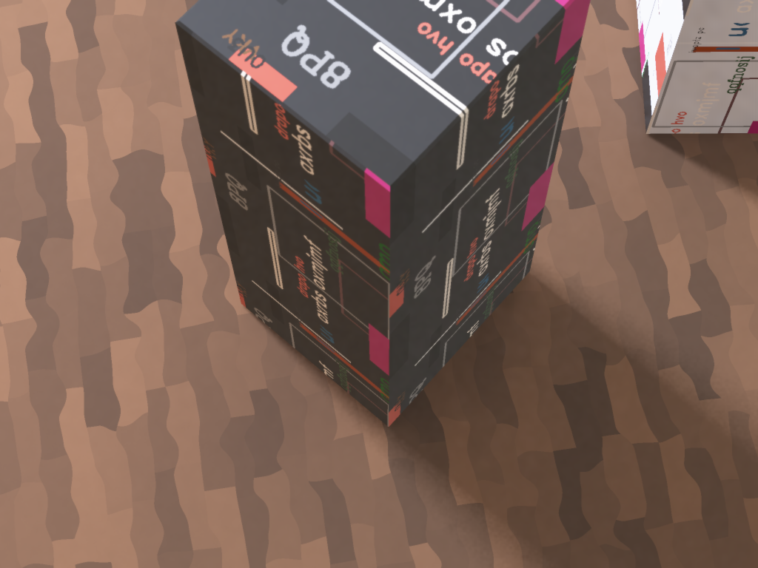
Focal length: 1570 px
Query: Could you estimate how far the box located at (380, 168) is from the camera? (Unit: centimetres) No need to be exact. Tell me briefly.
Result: Close to 36cm.
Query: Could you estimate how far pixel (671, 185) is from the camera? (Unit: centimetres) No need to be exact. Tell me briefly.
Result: Close to 57cm.
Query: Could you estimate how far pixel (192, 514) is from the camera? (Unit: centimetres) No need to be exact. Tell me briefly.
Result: Close to 52cm.
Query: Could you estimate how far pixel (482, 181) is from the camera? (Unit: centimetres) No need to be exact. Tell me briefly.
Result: Close to 42cm.
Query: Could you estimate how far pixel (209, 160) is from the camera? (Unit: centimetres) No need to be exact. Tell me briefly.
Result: Close to 44cm.
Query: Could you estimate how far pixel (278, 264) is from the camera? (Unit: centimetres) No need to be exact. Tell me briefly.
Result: Close to 48cm.
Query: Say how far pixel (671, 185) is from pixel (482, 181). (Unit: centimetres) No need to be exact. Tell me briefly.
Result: 17cm
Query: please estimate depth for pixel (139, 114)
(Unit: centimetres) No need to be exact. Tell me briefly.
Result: Pixel (139, 114) sits about 58cm away.
